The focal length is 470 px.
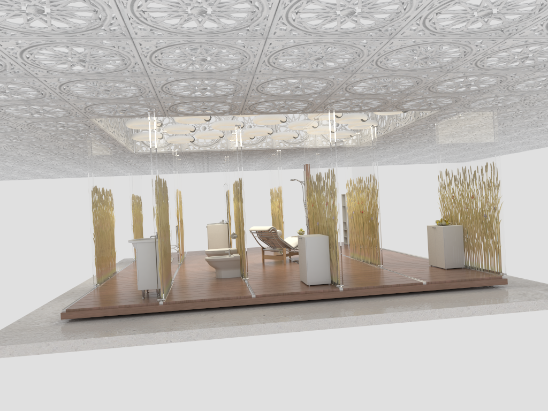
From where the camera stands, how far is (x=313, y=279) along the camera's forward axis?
7055mm

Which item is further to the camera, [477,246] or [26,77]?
[477,246]

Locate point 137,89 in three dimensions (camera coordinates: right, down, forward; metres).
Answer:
(-1.76, -1.49, 6.09)

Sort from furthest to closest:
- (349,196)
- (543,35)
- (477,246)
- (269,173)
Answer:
(269,173) > (349,196) > (477,246) > (543,35)

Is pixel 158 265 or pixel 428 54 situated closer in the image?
pixel 428 54

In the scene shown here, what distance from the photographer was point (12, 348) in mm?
5211

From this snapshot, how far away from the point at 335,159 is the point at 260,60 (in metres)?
2.17

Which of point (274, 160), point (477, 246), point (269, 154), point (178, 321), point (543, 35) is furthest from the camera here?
point (269, 154)

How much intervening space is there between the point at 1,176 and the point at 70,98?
13.1 meters

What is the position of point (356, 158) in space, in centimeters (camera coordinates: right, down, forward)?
(167, -94, 958)

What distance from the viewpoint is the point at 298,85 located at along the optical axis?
6.34 meters

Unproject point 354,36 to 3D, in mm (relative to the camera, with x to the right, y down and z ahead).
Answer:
(771, -1616, 4543)

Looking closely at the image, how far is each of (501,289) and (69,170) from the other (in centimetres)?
1398

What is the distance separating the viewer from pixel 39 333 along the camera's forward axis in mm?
5691

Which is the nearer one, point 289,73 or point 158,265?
point 289,73

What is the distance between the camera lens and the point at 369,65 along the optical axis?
217 inches

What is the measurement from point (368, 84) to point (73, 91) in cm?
385

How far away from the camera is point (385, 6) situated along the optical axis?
387cm

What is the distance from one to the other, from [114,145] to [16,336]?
6127 millimetres

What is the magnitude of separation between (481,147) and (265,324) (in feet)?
14.6

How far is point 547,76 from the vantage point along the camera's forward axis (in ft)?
21.3

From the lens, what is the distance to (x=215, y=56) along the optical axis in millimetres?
4955

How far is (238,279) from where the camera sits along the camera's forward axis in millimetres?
8068
